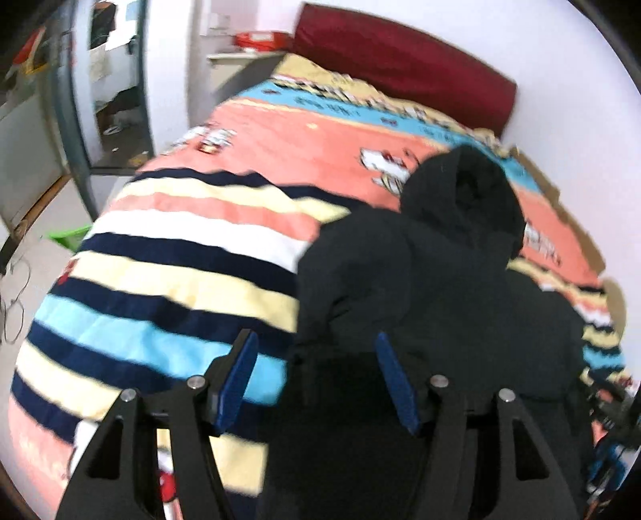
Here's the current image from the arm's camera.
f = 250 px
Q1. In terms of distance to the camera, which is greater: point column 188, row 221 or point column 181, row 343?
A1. point column 188, row 221

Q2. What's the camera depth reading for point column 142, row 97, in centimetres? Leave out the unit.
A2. 73.2

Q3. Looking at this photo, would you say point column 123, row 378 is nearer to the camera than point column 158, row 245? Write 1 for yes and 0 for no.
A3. 1

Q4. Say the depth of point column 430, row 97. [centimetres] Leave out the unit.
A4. 109.4

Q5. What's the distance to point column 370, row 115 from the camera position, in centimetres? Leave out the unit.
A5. 85.9

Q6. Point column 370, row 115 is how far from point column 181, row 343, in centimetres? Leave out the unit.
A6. 102.9

